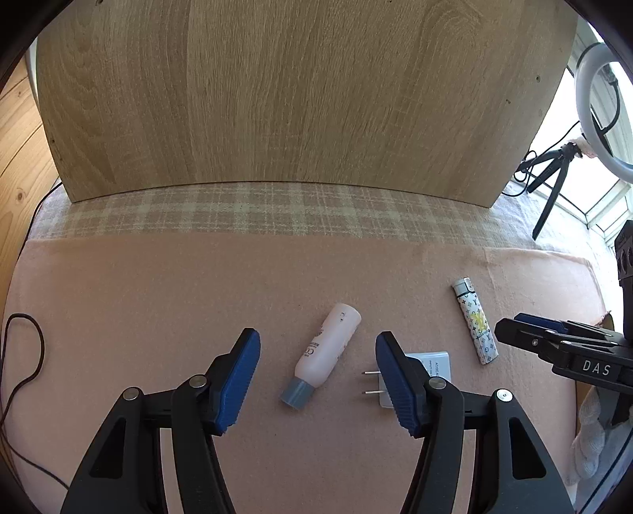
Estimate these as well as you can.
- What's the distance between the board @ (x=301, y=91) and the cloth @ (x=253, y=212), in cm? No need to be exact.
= 11
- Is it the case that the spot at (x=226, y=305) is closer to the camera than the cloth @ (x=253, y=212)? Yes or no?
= yes
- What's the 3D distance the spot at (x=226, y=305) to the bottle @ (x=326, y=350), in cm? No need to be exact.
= 7
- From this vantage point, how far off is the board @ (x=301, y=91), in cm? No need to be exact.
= 15
